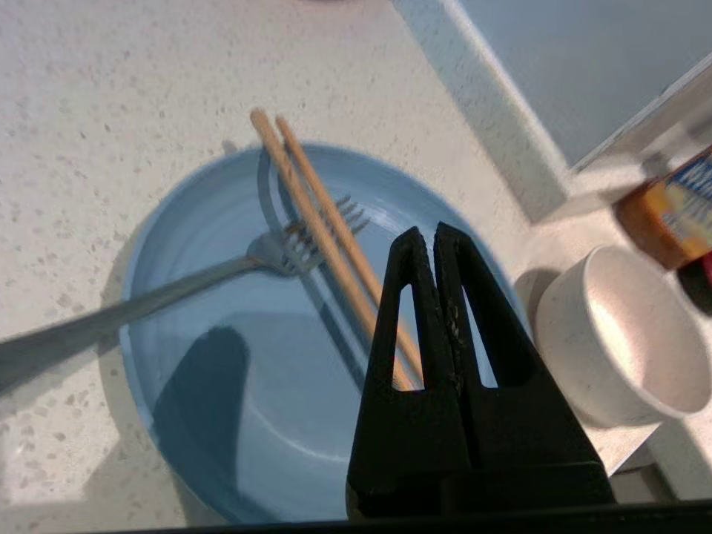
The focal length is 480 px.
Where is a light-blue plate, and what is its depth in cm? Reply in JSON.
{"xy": [245, 360], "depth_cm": 22.8}
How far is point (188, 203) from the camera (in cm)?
24.2
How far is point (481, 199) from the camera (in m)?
0.388
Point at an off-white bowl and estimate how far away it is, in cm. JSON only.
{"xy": [594, 353], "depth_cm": 28.1}
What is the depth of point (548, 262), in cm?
38.8
